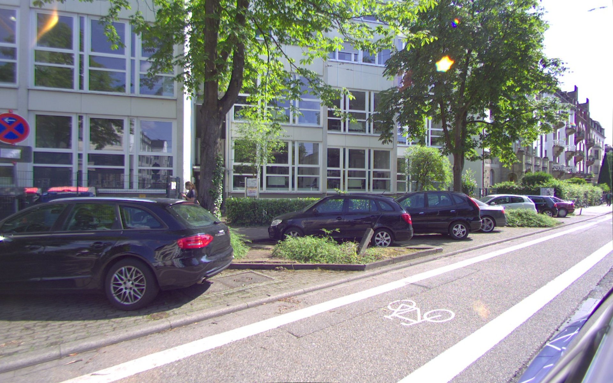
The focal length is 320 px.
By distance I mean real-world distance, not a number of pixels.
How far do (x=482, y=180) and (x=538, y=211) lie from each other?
47.1 feet

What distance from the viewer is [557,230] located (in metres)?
13.3

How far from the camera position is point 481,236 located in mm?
10910

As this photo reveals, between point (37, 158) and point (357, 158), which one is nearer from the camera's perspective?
point (37, 158)

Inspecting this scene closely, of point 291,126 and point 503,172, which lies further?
point 503,172

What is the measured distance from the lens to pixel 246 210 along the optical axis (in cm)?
1275

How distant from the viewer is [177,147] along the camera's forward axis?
42.5 feet

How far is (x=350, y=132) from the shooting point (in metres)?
20.6

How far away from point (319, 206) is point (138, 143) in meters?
9.75

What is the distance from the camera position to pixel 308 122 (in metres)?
18.6

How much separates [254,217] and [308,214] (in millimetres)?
4625

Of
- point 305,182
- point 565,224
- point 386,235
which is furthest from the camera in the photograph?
point 305,182

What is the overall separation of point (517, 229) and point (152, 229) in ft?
45.6

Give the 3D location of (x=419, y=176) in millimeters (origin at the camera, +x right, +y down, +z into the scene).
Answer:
(8366, -744, 22724)

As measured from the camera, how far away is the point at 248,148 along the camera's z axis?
14.6m

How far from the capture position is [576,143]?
5043cm

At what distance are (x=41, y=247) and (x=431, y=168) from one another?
23.3 m

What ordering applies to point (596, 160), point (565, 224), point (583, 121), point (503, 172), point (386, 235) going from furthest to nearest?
point (596, 160) → point (583, 121) → point (503, 172) → point (565, 224) → point (386, 235)

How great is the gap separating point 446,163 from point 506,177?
15616 mm

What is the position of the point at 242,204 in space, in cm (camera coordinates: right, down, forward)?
(-241, 64, 1287)

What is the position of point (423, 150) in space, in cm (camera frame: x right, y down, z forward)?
(857, -251, 2239)

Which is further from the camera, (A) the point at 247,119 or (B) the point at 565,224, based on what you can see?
(B) the point at 565,224

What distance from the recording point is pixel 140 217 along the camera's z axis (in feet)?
14.8
